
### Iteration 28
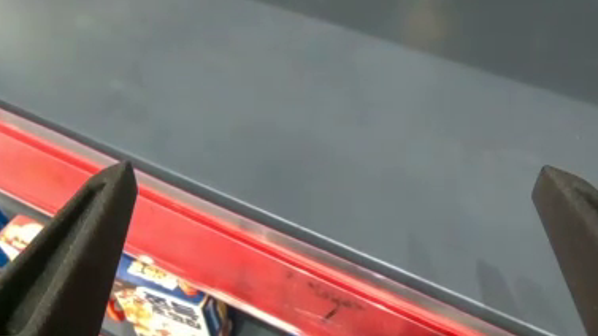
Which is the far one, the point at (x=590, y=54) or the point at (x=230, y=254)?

the point at (x=590, y=54)


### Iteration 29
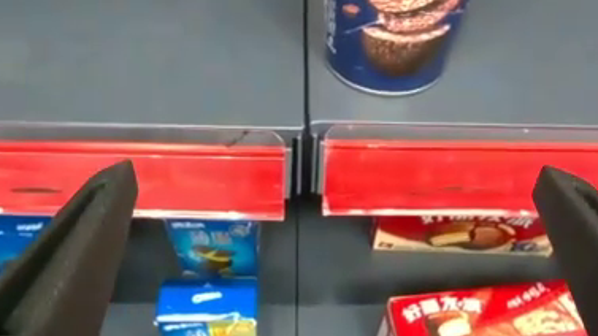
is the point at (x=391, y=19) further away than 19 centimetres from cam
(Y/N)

Y

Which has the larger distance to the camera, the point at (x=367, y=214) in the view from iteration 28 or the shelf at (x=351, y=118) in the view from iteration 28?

the shelf at (x=351, y=118) in the view from iteration 28

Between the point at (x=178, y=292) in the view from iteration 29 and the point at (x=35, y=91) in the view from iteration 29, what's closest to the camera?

the point at (x=35, y=91) in the view from iteration 29

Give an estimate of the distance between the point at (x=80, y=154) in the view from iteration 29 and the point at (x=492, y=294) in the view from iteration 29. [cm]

42.9 centimetres

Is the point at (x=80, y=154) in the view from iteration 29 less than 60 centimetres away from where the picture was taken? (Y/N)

Y

